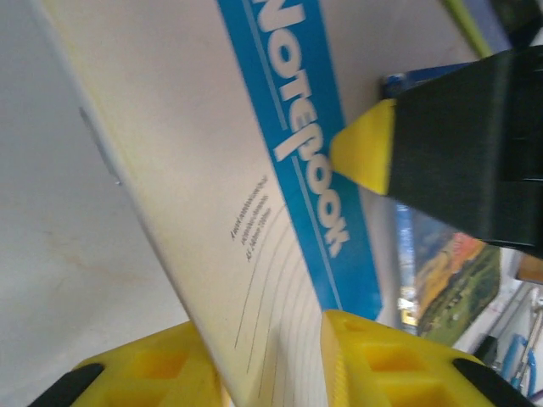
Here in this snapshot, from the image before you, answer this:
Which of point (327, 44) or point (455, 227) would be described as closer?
point (455, 227)

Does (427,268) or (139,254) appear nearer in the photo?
(139,254)

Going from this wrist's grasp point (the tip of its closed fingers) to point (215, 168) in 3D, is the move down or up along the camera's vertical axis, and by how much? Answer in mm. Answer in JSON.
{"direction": "up", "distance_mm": 47}

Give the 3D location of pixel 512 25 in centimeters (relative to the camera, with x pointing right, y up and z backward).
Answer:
(22.4, 16.5, -30.8)

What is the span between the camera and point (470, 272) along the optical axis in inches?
10.56

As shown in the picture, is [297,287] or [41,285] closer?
[41,285]

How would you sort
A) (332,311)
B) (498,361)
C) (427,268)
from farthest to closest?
(498,361) → (427,268) → (332,311)

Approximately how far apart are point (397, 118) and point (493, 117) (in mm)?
28

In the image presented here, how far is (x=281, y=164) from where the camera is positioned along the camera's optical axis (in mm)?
139

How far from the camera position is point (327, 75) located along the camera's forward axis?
0.154 metres

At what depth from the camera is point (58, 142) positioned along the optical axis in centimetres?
8.8

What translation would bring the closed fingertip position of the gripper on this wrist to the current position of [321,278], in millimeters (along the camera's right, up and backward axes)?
(23, -2, -70)

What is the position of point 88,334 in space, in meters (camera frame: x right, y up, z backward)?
(-0.054, -0.039, -0.097)

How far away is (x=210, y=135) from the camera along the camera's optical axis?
0.377 feet

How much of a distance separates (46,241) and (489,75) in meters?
0.137

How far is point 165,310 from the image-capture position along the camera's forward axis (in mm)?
113

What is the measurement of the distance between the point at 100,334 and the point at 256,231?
0.062 metres

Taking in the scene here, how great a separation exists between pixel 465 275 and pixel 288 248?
7.60 inches

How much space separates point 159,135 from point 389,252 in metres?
0.161

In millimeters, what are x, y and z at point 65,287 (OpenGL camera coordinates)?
(-58, -24, -92)

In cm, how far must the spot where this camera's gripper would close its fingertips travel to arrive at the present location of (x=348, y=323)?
2.2

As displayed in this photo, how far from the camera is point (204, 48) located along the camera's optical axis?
11.2 centimetres

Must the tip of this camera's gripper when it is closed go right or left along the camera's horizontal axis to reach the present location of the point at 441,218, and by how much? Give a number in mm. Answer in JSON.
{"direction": "right", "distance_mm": 53}

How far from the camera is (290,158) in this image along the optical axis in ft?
0.469

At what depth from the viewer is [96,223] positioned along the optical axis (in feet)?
0.315

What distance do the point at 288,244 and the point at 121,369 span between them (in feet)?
0.297

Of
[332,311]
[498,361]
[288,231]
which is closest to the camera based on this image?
[332,311]
